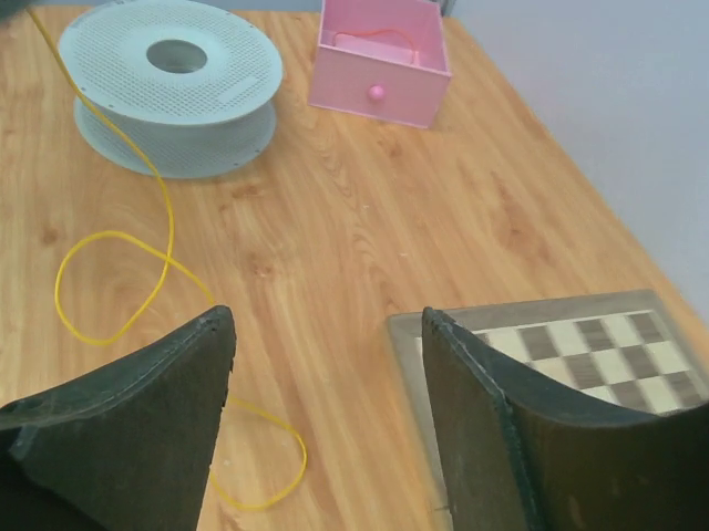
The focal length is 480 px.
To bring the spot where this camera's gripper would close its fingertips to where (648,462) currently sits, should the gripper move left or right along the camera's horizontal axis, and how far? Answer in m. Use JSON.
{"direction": "right", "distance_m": 0.035}

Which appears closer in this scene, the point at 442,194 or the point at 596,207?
the point at 442,194

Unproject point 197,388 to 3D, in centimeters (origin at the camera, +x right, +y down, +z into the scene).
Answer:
(-3.7, 2.9, 11.3)

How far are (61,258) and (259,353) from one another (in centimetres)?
17.5

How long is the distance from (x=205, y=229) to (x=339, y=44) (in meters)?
0.356

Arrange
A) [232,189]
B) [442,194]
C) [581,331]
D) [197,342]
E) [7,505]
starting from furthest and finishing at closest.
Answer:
[442,194] > [232,189] > [581,331] > [197,342] > [7,505]

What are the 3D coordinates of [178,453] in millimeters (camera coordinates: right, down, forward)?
(-37, 40, 100)

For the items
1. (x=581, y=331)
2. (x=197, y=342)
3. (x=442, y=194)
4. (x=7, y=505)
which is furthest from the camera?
(x=442, y=194)

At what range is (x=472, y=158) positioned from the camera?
1.860ft

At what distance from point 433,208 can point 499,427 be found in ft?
1.437

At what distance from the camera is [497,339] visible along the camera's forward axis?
0.395 meters

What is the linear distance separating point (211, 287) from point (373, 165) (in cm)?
22.8

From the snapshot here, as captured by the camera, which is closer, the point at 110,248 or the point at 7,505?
the point at 7,505

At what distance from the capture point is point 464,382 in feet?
0.325

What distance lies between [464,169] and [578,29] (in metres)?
0.228

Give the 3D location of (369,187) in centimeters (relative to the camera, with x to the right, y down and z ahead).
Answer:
(1.5, -8.2, 49.7)

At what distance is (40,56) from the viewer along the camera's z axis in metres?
0.491

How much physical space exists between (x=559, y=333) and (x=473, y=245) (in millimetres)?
121

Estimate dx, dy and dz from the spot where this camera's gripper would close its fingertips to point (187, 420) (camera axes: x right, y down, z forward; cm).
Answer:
(-2.9, 1.8, -4.3)

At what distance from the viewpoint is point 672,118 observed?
19.38 inches

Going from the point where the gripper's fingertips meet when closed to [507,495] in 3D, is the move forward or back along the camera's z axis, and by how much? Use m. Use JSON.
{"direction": "back", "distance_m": 0.076}

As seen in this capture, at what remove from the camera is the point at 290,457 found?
1.073 feet

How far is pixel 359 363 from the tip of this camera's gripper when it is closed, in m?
0.240

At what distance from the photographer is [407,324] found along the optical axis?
0.381m

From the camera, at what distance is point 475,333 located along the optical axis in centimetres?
39.4

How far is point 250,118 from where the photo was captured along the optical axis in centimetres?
50.4

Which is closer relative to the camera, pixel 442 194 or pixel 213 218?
pixel 213 218
